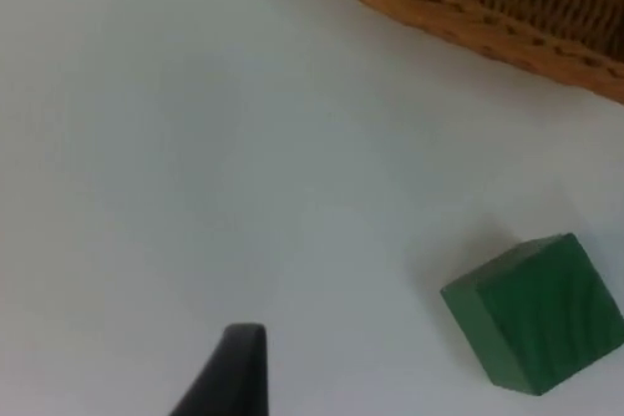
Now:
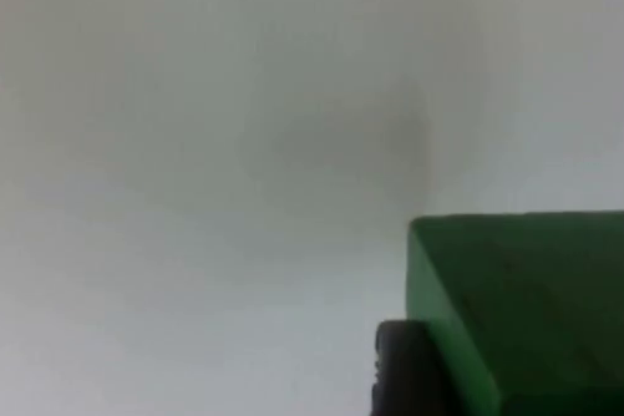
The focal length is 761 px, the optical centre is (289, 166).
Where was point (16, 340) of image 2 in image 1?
[329, 316]
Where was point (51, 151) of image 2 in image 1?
[350, 214]
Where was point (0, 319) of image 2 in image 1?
[322, 303]
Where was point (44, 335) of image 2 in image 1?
[343, 314]
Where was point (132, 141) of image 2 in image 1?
[389, 210]
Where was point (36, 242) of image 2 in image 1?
[341, 262]
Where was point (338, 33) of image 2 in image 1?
[492, 157]
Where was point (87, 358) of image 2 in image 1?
[365, 329]
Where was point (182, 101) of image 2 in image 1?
[414, 190]
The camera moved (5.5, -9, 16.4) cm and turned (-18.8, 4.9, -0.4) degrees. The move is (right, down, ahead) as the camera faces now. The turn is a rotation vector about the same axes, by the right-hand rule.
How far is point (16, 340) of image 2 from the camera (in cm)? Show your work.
Match in image 1: (329, 316)
Lens distortion: small
Corrected for the turn = (329, 316) rotated by (18.8, -4.9, 0.4) degrees = (263, 64)
Parallax in y = 64 − 340 = -276 px
Pixels from centre = 64 − 166 = -102 px
Depth = (focal length × move down − pixels from centre × move ahead) / parallax = (761 × (-9) − (-102) × 16.4) / (-276) = (-6849 − (-1672.8)) / (-276) = -5176.2 / (-276) = 18.8 cm
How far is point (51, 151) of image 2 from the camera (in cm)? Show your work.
Match in image 1: (350, 214)
Lens distortion: small
Corrected for the turn = (350, 214) rotated by (18.8, -4.9, 0.4) degrees = (286, -40)
Parallax in x = 286 − 51 = 235 px
Pixels from centre = 286 − 289 = -3 px
Depth = (focal length × move right − pixels from centre × move ahead) / parallax = (761 × 5.5 − (-3) × 16.4) / 235 = (4185.5 − (-49.2)) / 235 = 4234.7 / 235 = 18.0 cm
